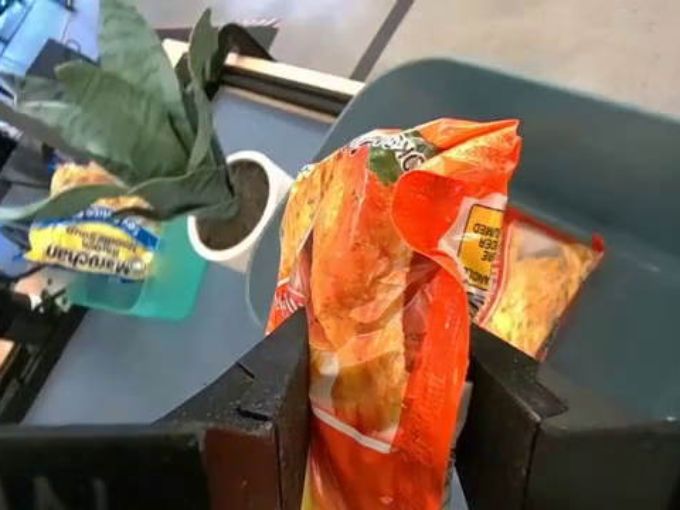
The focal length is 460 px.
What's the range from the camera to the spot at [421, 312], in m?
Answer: I'd estimate 0.070 m.
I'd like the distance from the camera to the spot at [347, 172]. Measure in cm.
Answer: Looks like 8.3 cm.
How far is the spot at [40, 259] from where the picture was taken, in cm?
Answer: Looks like 43.3 cm.
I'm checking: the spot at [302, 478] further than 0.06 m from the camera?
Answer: yes
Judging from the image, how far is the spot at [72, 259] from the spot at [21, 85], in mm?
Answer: Somewhere around 190 mm.
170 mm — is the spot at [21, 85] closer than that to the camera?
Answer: no
